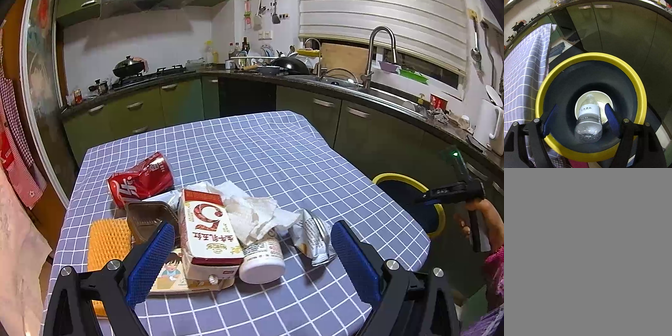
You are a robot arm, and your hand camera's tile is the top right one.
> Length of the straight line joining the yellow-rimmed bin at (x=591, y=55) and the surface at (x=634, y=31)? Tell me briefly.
roughly 33.1 centimetres
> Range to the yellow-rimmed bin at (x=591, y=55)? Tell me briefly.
About 18.1 centimetres from the camera.
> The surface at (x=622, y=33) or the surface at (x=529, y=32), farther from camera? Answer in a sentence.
That would be the surface at (x=529, y=32).
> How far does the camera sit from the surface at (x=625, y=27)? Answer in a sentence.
Its depth is about 31.5 centimetres.
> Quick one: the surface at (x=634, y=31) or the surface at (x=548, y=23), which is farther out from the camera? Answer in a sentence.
The surface at (x=548, y=23) is further.
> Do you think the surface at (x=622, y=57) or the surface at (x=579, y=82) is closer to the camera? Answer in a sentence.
The nearer one is the surface at (x=579, y=82).
